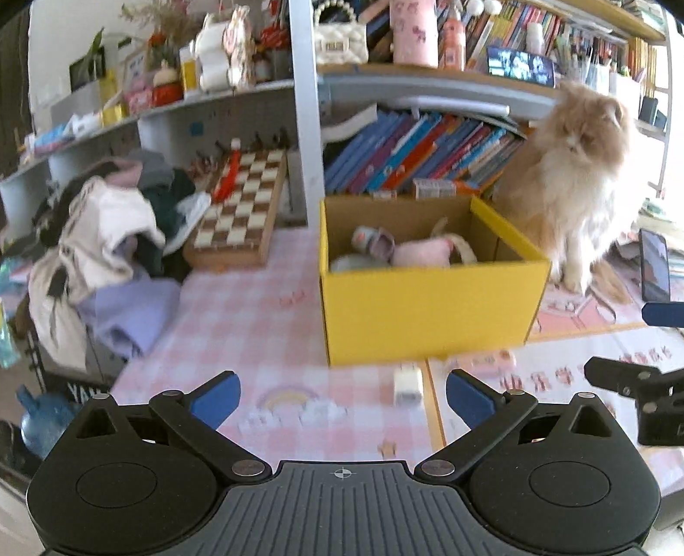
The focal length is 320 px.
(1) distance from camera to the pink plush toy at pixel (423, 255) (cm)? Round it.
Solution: 39
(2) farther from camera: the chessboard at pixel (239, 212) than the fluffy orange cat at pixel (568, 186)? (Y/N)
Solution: Y.
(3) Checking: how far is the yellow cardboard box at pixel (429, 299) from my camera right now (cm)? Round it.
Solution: 29
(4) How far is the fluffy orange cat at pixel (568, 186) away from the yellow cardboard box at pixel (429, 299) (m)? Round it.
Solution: 0.28
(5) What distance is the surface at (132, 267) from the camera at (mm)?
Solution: 437
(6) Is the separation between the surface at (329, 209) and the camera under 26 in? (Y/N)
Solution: Y.
